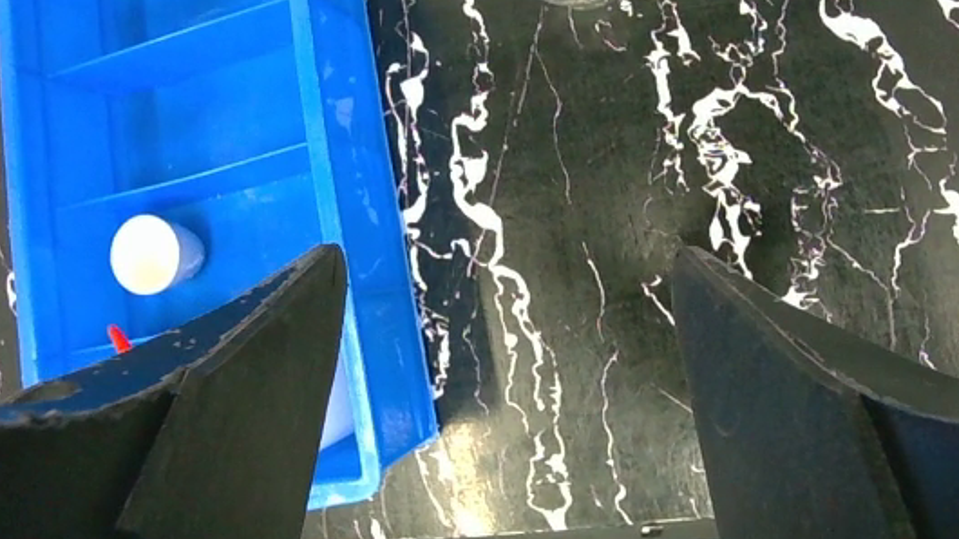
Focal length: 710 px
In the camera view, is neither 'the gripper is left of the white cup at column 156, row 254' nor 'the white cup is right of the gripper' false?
No.

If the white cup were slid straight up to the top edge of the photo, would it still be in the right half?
No.

